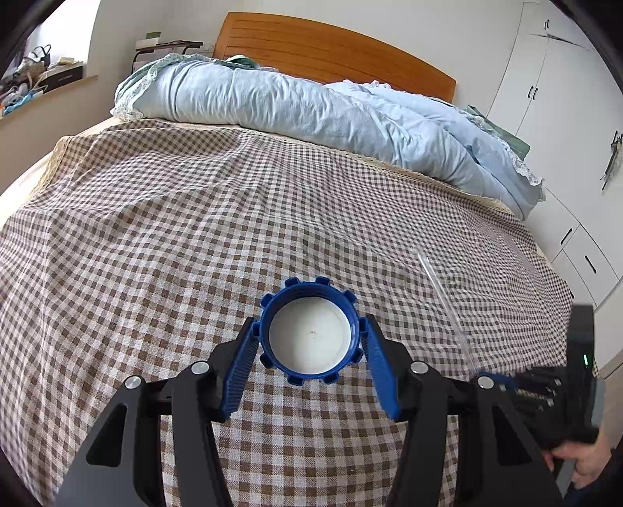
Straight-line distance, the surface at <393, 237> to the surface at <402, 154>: 29.5 centimetres.
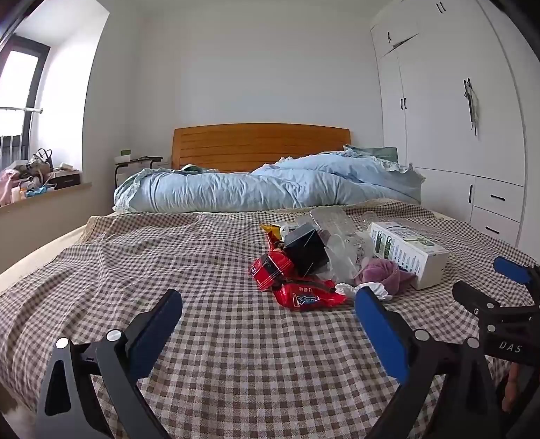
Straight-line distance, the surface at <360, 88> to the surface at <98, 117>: 263.9 centimetres.
